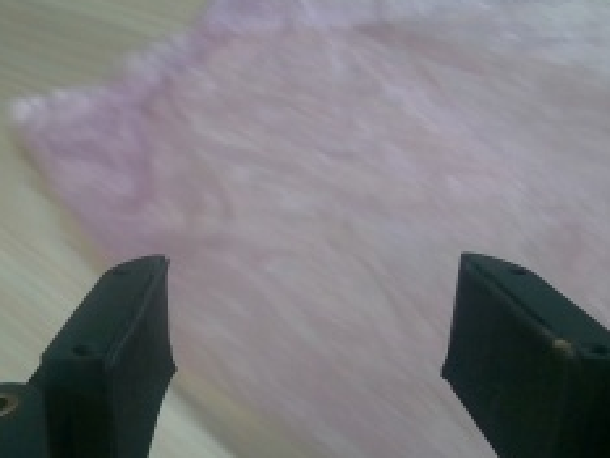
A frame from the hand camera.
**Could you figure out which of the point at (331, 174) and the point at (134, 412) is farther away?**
The point at (331, 174).

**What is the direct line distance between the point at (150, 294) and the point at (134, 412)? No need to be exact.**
18 millimetres.

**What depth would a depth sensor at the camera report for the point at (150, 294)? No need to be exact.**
85 millimetres.

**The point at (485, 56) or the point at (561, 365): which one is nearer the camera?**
The point at (561, 365).

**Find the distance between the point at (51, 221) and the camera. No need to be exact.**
202 millimetres.

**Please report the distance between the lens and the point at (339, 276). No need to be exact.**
189 millimetres.

